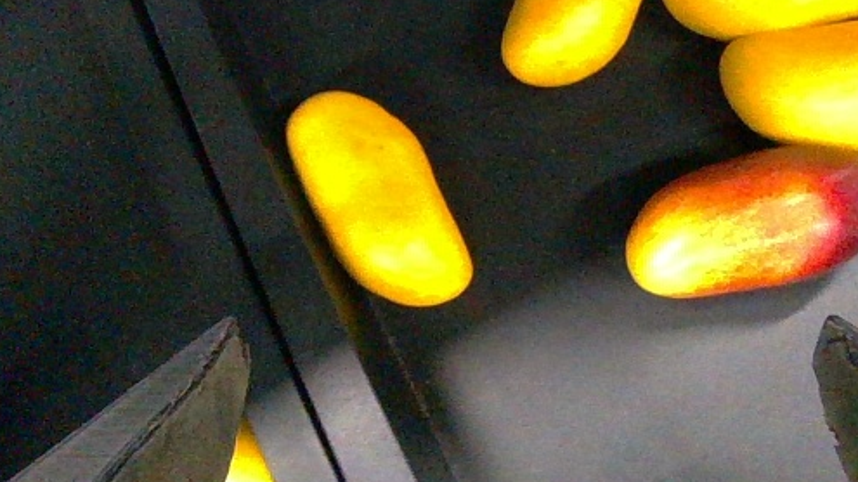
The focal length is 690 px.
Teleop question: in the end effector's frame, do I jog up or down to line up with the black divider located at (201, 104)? down
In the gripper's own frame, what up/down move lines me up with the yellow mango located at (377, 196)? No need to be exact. 10cm down
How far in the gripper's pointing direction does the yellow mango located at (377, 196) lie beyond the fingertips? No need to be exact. 20cm
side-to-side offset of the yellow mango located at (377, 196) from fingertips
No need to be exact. 5cm left
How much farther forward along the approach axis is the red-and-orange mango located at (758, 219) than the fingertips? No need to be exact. 17cm
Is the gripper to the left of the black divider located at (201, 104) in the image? no
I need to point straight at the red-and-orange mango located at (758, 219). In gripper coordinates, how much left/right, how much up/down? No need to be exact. 12cm right, 9cm down
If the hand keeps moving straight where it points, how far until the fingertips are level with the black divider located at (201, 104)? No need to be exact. 24cm
